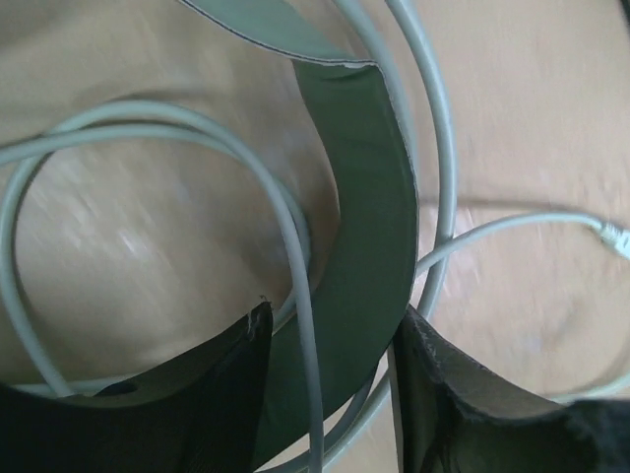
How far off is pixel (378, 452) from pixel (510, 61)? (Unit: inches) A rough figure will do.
7 inches
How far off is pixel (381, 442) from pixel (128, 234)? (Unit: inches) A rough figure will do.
5 inches
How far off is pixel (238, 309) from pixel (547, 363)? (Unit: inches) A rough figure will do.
6 inches
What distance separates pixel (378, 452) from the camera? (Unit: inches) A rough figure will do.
7 inches
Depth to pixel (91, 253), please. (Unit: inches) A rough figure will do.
6 inches
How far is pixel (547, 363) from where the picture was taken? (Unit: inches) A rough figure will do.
8 inches
